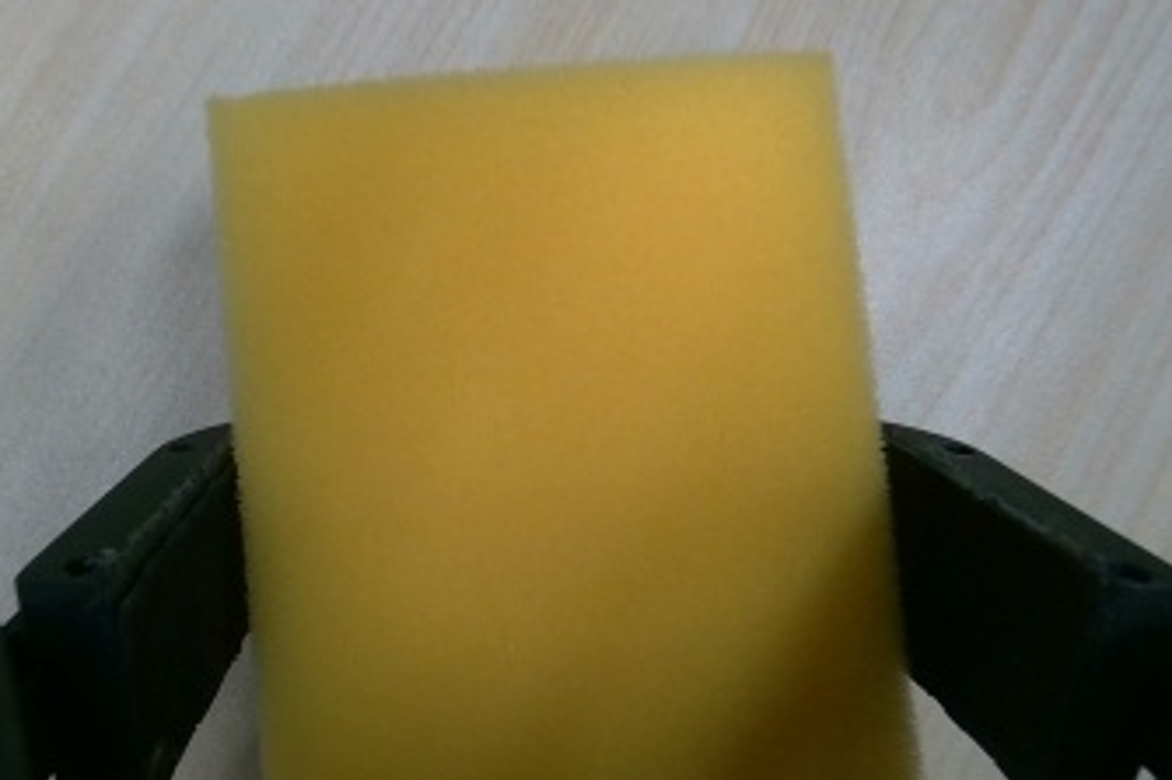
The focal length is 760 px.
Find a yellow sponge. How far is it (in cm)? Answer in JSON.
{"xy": [558, 452], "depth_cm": 7.4}
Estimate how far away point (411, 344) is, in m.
0.074
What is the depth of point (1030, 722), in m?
0.068
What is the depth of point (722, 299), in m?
0.076
